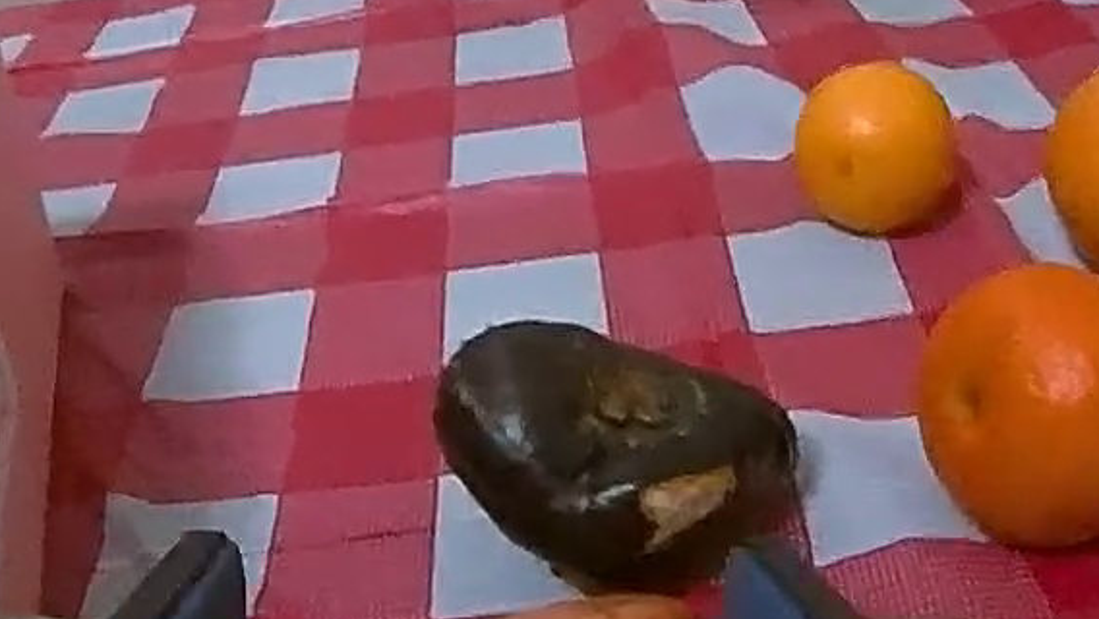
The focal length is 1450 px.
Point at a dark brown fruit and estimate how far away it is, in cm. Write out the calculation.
Position in the image: (623, 467)
Edges: (436, 406), (770, 523)
Span in the image = √((770 - 436)² + (523 - 406)²) = 354 px
Physical span ≈ 5.0 cm
Depth = focal length · physical span / span in the image = 1450 · 5.0 / 354 = 20.5 cm
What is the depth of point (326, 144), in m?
0.347
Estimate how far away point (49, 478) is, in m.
0.244
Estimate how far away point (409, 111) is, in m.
0.356
